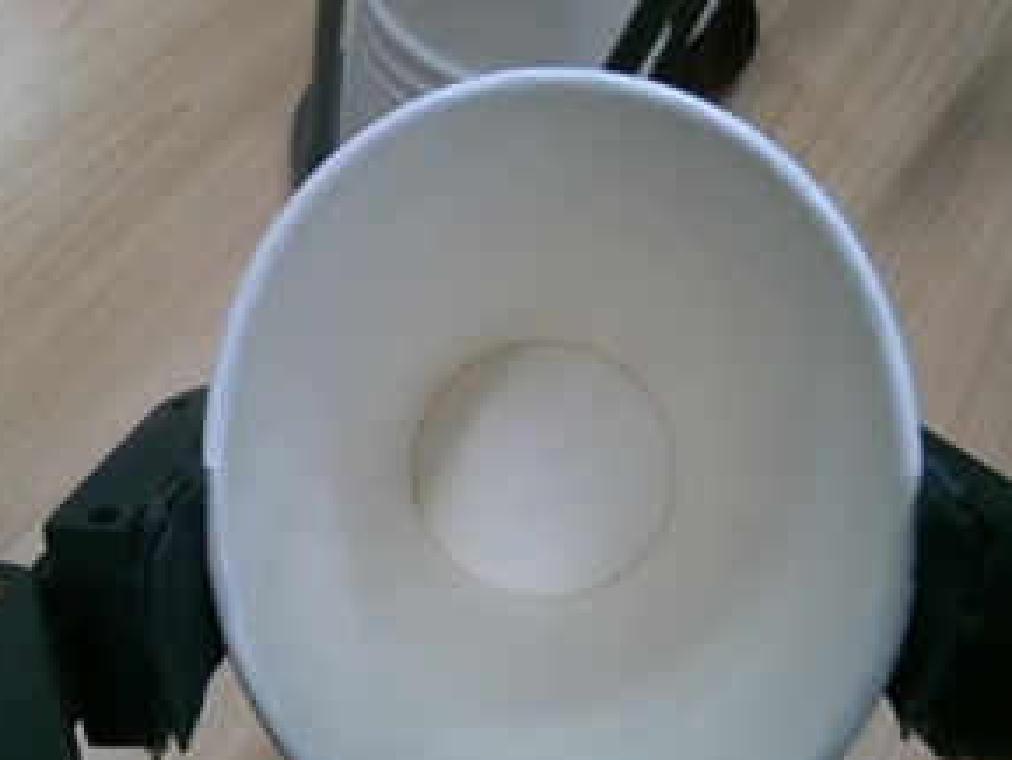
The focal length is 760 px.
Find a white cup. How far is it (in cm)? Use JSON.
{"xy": [565, 453], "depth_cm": 13.8}
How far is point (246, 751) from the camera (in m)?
0.18
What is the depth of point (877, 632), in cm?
7.6
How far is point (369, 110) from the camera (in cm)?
19.0
